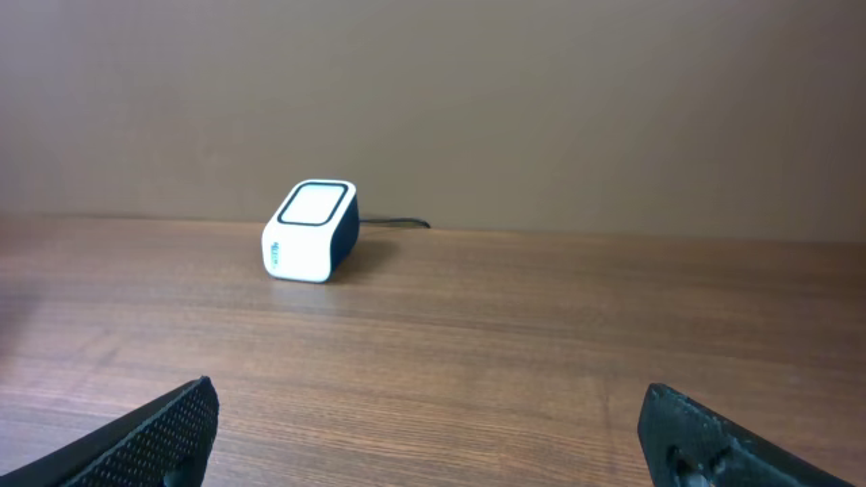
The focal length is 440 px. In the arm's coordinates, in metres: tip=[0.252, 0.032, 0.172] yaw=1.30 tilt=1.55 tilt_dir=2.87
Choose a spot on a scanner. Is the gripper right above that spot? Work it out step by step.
Scanner: at (310, 232)
Spot straight below the gripper: below the image
Gap right in the image ≈ -0.141 m
Gap up in the image ≈ 0.385 m
Image right, in the arm's axes = (cos(yaw), sin(yaw)) = (cos(1.30), sin(1.30)) = (0.267, 0.964)
Image up, in the arm's axes = (-sin(yaw), cos(yaw)) = (-0.964, 0.267)
Move = gap right × image right + gap up × image up = -0.141 × (0.267, 0.964) + 0.385 × (-0.964, 0.267) = (-0.409, -0.033) m
New position = tip + move = (0.252, 0.032) + (-0.409, -0.033) = (-0.157, -0.001) m
Length of the move = √((-0.409)² + (-0.033)²) = 0.410 m
Lined up (within 0.02 m)? 0.410 ≥ 0.02, so no
